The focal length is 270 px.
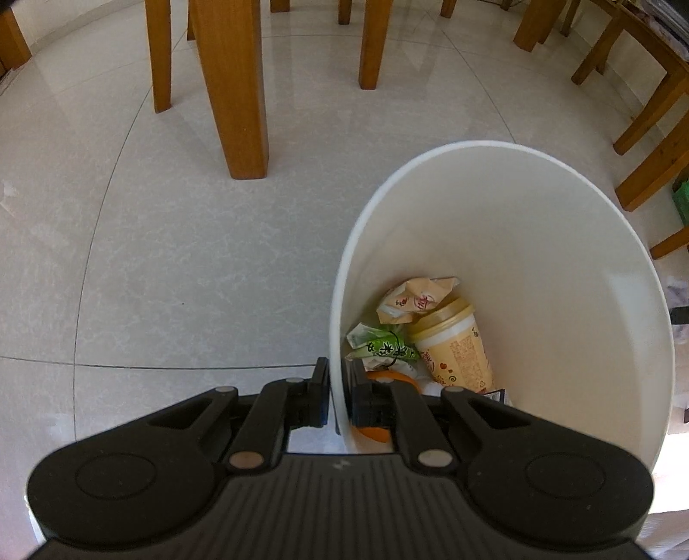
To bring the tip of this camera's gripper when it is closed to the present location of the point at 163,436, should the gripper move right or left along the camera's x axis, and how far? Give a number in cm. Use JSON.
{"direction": "left", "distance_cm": 4.7}

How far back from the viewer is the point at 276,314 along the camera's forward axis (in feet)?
1.07

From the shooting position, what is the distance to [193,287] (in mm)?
321

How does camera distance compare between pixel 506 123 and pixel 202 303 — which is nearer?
pixel 202 303

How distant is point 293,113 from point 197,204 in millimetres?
254

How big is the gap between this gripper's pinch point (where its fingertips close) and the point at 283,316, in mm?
214

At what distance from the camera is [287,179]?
1.247ft

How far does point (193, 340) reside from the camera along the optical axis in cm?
30.2

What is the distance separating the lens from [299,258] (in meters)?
0.35

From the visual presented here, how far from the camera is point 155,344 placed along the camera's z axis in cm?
29.2

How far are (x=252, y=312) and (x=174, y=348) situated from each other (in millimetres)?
130

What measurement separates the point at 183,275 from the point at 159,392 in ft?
0.57

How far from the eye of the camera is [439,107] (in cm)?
45.6

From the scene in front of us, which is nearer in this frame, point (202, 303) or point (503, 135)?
point (202, 303)

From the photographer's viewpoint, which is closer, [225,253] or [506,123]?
[225,253]

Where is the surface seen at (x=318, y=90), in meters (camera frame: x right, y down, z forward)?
(-0.067, -0.426, 0.442)

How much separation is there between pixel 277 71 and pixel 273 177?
14.61 inches

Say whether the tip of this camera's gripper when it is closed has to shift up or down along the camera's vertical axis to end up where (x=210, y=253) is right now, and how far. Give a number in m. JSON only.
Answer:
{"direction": "up", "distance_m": 0.087}

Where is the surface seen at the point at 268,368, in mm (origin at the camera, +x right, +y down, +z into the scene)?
(-101, 98, 305)

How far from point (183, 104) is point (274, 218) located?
444mm

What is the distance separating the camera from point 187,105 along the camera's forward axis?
16.11 inches

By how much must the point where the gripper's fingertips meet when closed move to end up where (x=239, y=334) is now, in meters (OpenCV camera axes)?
(-0.141, 0.023, 0.182)

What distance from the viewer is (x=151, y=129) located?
0.38 metres

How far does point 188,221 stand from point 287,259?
0.18 meters

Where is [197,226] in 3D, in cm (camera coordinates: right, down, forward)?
(-23.3, -9.6, 34.3)
